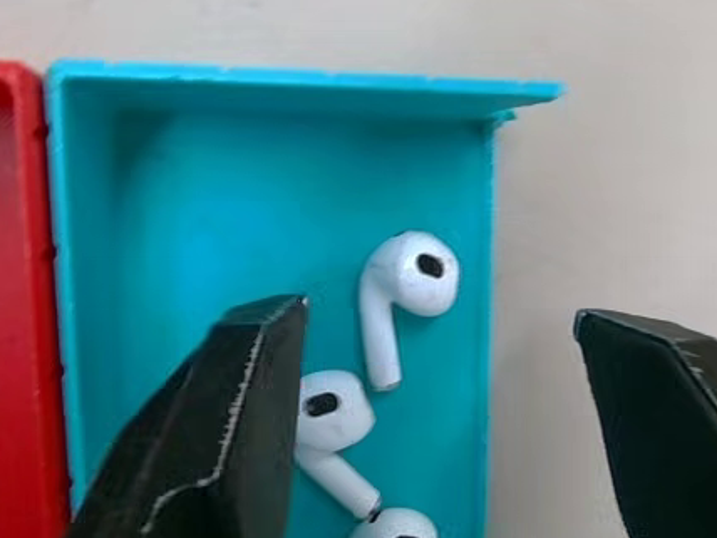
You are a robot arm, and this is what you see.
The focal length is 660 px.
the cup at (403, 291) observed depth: can't see any cup
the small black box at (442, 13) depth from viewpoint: not in the image
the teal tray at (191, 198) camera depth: 113 millimeters
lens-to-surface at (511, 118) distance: 119 millimeters
